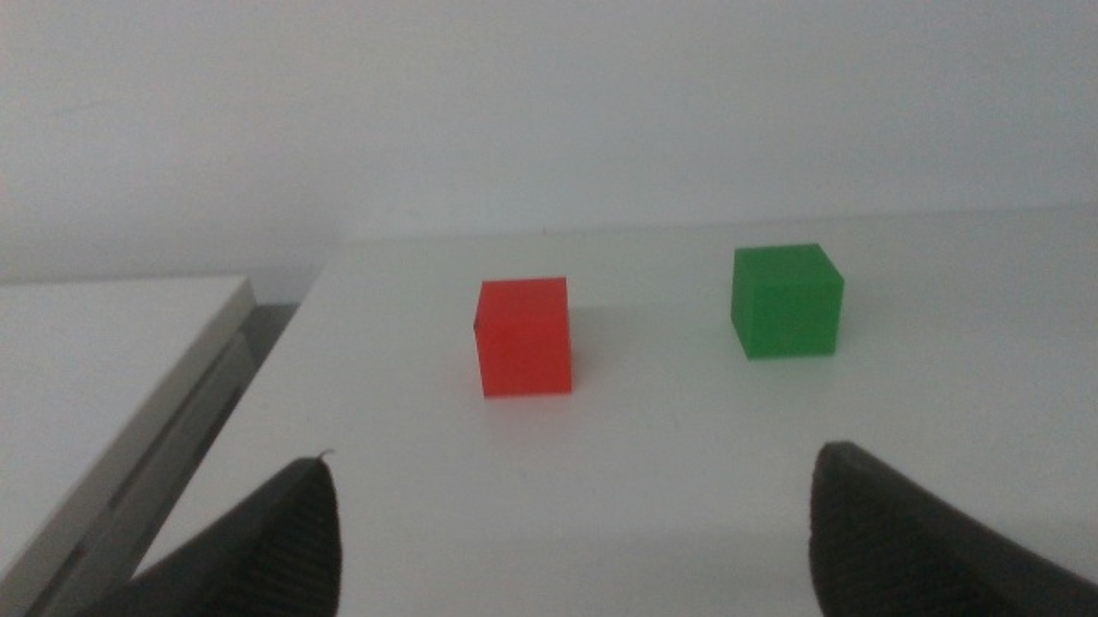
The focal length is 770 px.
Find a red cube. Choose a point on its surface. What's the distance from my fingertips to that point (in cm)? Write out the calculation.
Where the fingertips would meet: at (581, 499), depth ≈ 11.9 cm
Red cube: at (522, 338), depth ≈ 42.5 cm
Ahead = object depth - fingertip depth = 42.5 - 11.9 = 30.6 cm
Right of the fingertips ≈ -2.3 cm
Down from the fingertips ≈ -1.4 cm
Total distance = sqrt(ahead^2 + right^2 + down^2) = sqrt(30.6^2 + (-2.3)^2 + (-1.4)^2) = 30.7 cm
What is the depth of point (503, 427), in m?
0.413
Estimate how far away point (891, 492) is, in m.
0.097
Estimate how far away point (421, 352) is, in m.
0.487
